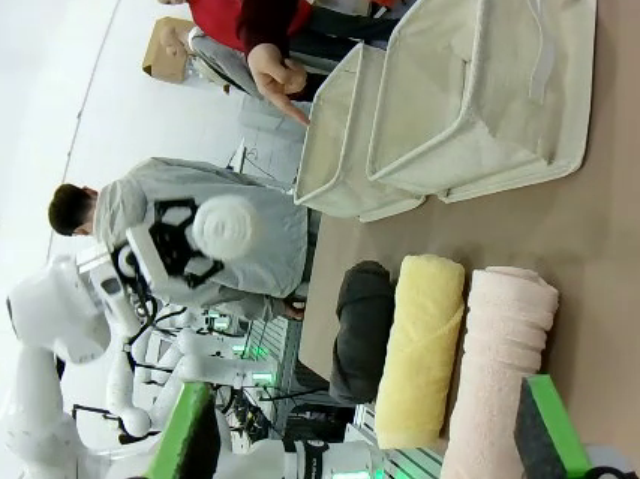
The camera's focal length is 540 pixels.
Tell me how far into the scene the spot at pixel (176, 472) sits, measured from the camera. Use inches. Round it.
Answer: 4in
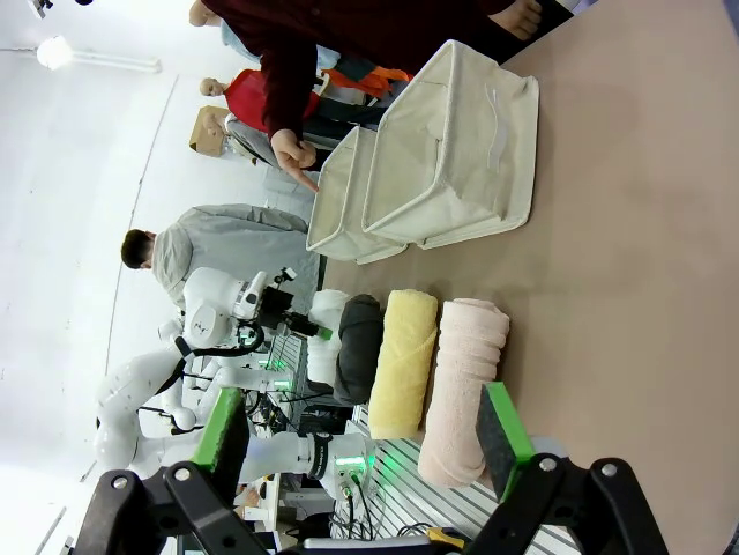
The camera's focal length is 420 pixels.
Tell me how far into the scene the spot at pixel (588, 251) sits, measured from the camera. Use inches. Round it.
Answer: 15in
